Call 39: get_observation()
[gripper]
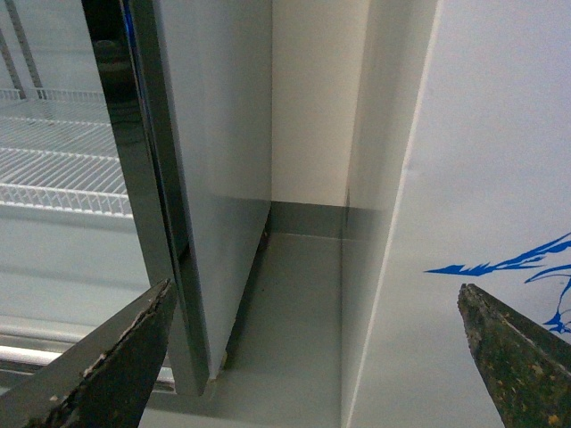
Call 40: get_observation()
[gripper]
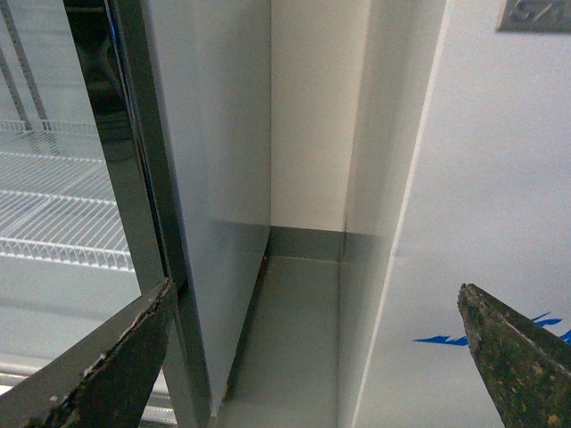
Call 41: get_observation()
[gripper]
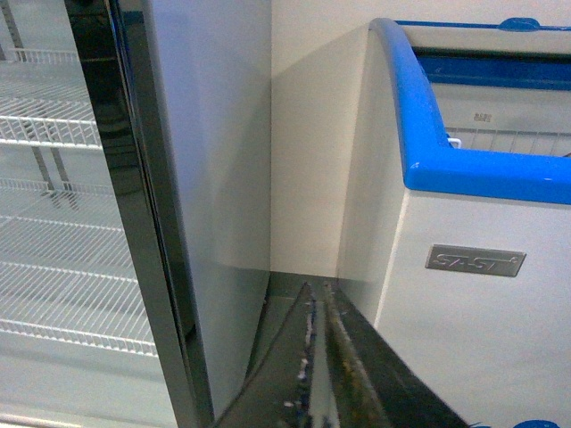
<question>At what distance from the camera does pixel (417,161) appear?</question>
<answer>241 mm or so.</answer>
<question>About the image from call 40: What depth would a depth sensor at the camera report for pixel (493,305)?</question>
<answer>Somewhere near 87 mm.</answer>
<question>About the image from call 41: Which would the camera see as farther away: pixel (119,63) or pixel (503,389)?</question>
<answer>That would be pixel (503,389).</answer>
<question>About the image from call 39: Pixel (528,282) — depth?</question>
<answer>Around 276 mm.</answer>
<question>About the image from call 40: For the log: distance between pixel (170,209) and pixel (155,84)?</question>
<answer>roughly 110 mm</answer>
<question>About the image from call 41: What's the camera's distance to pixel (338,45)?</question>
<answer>The depth is 693 mm.</answer>
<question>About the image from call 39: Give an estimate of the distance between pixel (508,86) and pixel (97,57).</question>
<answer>Best guess: 266 mm.</answer>
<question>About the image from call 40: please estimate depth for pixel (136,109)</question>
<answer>Maybe 262 mm.</answer>
